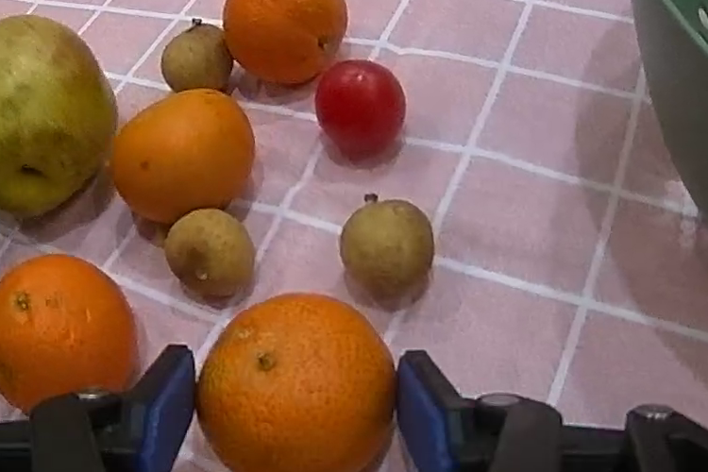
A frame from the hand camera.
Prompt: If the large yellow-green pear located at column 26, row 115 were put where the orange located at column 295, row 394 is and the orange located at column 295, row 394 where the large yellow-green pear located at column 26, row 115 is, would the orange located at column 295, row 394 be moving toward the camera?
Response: No.

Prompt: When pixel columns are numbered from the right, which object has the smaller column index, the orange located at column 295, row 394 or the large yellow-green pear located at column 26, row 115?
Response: The orange.

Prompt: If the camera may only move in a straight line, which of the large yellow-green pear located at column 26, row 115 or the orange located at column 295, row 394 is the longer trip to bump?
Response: The large yellow-green pear.

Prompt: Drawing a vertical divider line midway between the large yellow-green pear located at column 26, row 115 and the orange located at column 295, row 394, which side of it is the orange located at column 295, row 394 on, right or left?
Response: Right.

